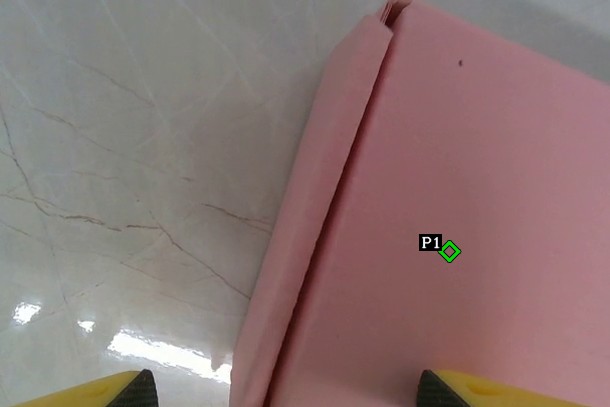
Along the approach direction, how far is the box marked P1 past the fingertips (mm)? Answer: 15 mm
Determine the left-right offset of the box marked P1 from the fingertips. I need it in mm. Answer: 39 mm to the right
